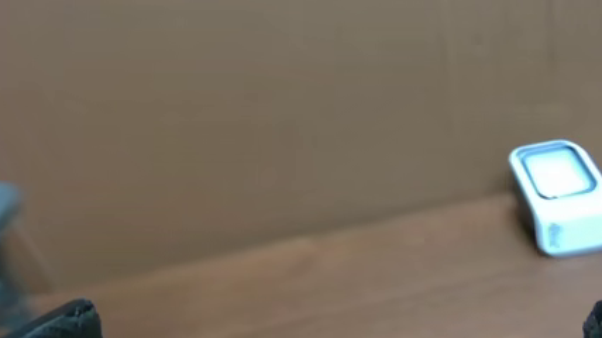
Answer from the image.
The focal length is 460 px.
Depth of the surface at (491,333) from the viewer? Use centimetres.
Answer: 44.5 cm
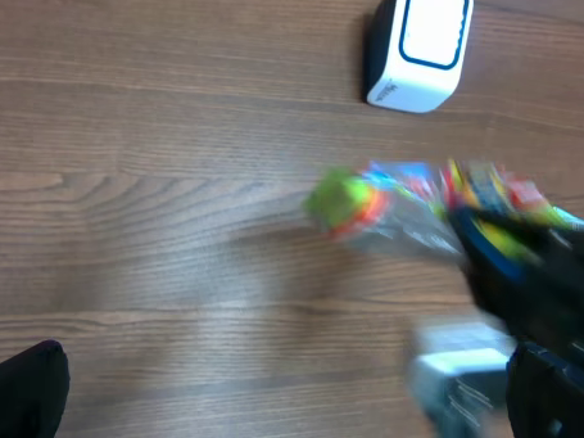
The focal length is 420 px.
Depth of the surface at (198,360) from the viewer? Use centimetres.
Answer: 38.2 cm
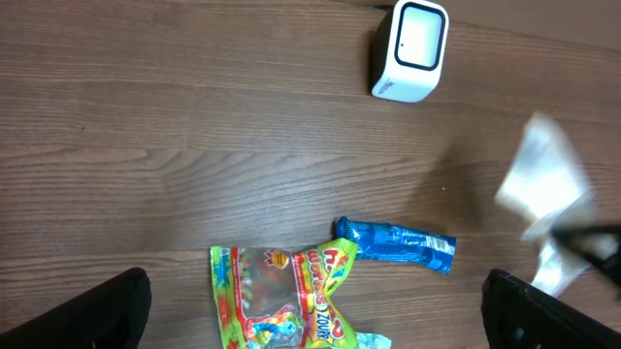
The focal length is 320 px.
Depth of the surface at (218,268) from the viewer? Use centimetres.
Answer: 37.1 cm
